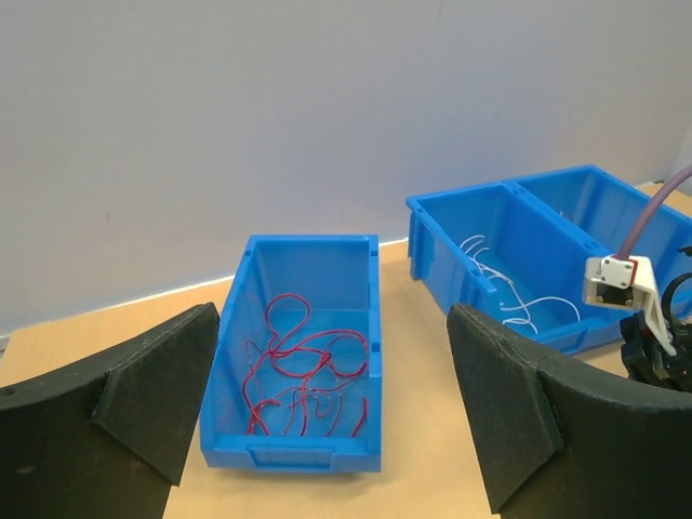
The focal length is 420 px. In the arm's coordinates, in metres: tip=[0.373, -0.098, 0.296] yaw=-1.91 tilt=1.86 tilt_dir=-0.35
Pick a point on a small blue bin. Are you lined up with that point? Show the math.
Small blue bin: at (332, 270)
Spot straight below the gripper: below the picture
Offset right in the picture ~ -0.023 m
Offset up in the picture ~ 0.305 m
Picture right, in the arm's axes = (cos(yaw), sin(yaw)) = (cos(-1.91), sin(-1.91)) = (-0.333, -0.943)
Picture up, in the arm's axes = (-sin(yaw), cos(yaw)) = (0.943, -0.333)
Move = offset right * picture right + offset up * picture up = -0.023 * (-0.333, -0.943) + 0.305 * (0.943, -0.333) = (0.295, -0.080) m
New position = tip + move = (0.373, -0.098) + (0.295, -0.080) = (0.668, -0.178) m
Distance to move = sqrt(0.295**2 + (-0.080)**2) = 0.306 m
Lined up (within 0.02 m)? 0.306 >= 0.02, so no
